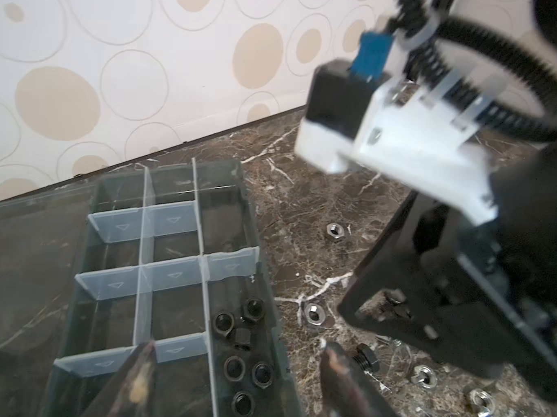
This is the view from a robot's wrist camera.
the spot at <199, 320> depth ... 29 centimeters.
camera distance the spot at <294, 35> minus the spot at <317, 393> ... 24 centimeters.
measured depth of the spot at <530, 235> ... 11 centimeters.
